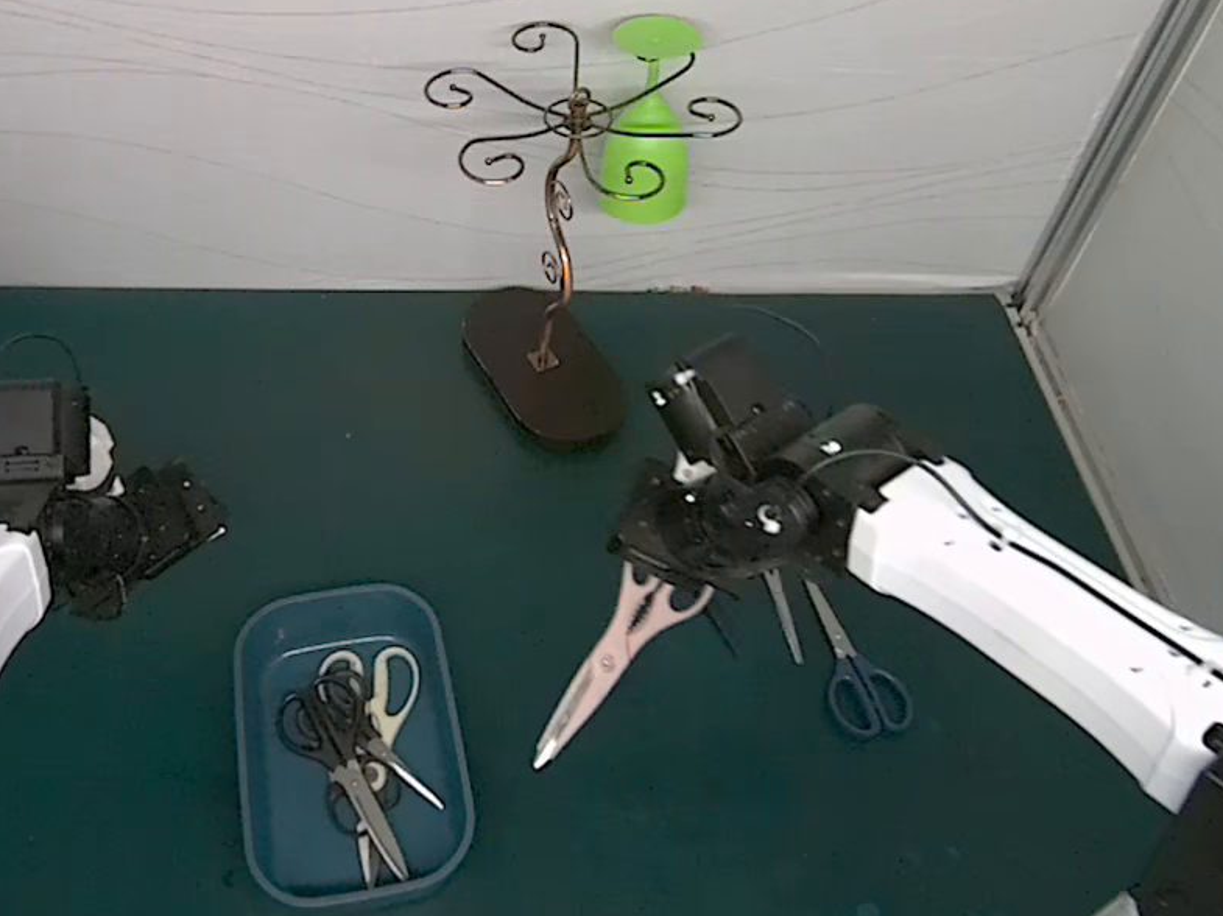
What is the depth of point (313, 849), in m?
0.85
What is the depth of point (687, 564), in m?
0.75
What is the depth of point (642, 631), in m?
0.84
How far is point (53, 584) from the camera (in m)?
0.64
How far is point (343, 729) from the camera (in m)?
0.89
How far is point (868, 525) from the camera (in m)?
0.56
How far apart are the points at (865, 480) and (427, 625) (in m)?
0.43
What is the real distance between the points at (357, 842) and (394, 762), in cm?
6.4
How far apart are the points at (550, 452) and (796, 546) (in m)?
0.57
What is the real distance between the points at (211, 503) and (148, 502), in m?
0.04
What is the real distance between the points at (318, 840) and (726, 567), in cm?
39.0
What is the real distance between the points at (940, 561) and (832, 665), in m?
0.45
